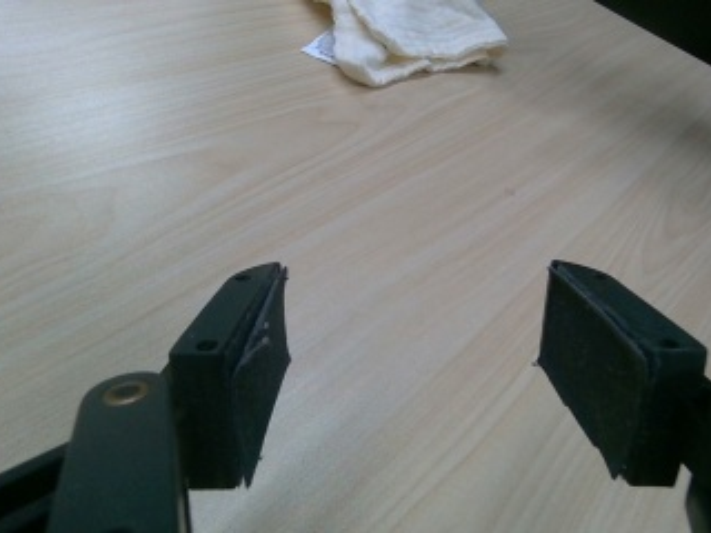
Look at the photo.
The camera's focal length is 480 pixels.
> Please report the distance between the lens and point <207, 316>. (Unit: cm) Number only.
8.0
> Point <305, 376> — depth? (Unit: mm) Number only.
171
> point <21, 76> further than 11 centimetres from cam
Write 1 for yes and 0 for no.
1
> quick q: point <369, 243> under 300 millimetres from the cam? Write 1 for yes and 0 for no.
1
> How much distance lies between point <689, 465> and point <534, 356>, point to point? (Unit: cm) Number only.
13.5
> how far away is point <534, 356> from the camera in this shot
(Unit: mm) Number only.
198
